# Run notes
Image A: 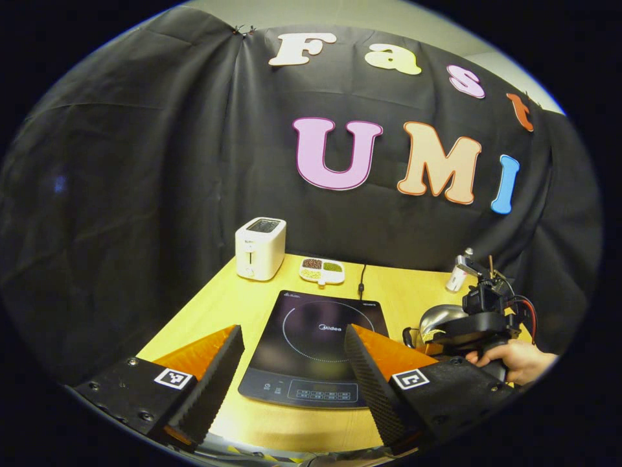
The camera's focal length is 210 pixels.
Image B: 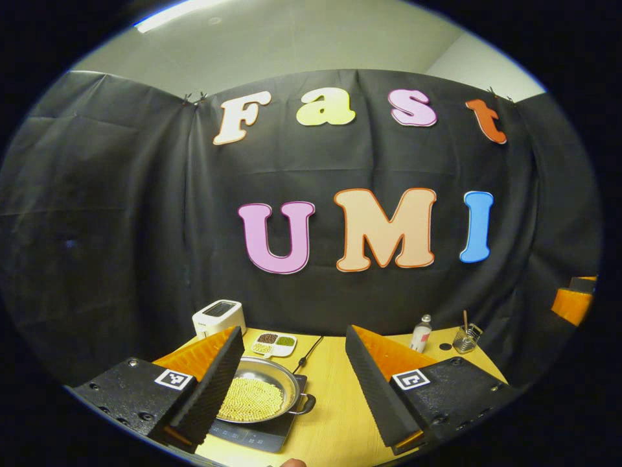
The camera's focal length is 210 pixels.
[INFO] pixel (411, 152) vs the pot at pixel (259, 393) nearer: pot at pixel (259, 393)
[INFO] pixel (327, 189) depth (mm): 698
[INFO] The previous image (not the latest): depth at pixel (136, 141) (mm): 364
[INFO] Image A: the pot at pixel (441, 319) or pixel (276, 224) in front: pot at pixel (441, 319)
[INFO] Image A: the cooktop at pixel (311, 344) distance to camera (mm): 346
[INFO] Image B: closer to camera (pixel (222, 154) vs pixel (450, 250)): pixel (450, 250)
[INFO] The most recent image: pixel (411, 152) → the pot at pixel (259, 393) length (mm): 954
